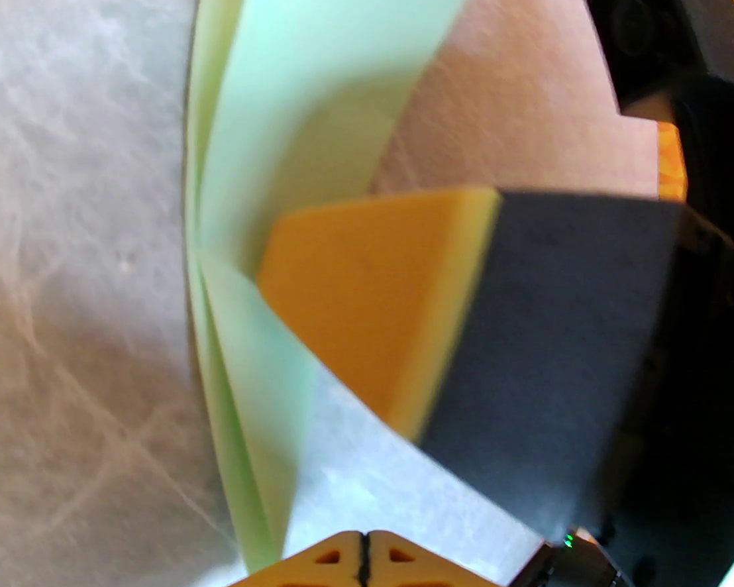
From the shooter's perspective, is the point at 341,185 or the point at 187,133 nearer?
the point at 187,133

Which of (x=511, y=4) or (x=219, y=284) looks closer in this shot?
(x=219, y=284)

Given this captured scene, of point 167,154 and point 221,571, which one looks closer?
point 167,154

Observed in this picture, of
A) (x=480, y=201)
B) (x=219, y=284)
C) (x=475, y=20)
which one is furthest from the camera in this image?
(x=475, y=20)

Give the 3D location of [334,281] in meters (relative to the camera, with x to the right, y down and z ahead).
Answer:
(-0.005, -0.002, 0.065)

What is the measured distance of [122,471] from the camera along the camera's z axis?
6.6 centimetres

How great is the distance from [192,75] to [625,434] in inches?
3.54

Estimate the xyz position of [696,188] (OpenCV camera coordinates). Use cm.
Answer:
(8.8, -2.9, 8.9)

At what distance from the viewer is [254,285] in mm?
81

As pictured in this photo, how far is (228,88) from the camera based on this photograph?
0.226ft

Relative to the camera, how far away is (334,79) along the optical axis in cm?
8.5

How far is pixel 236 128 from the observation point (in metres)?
0.07

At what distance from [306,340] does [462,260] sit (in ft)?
0.09

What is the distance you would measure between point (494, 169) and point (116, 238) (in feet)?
0.38

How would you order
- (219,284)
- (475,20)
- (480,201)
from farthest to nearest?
1. (475,20)
2. (219,284)
3. (480,201)

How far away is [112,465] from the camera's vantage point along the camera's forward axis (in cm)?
6.5

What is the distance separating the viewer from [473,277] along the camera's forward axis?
55 mm

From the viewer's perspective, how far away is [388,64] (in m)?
0.10

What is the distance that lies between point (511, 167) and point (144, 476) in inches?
5.59

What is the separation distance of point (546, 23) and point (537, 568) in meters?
0.39

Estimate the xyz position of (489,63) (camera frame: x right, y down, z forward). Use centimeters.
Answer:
(4.1, -7.6, 12.7)

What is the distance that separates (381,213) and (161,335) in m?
0.04

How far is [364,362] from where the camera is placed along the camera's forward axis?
0.196 ft
